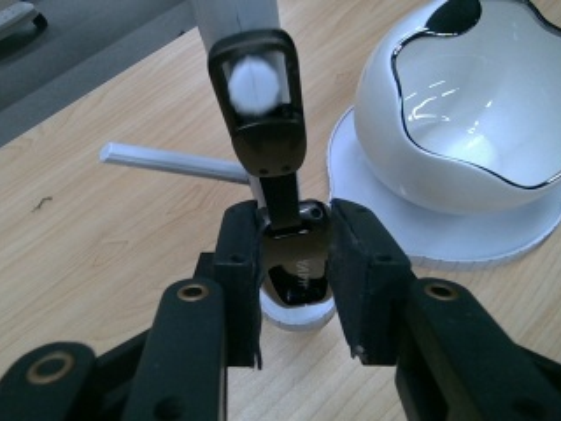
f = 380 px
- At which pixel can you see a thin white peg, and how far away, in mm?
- <170, 162>, 129 mm
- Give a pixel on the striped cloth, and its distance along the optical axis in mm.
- not in frame
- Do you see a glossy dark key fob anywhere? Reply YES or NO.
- YES
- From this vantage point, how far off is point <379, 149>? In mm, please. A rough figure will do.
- 227 mm
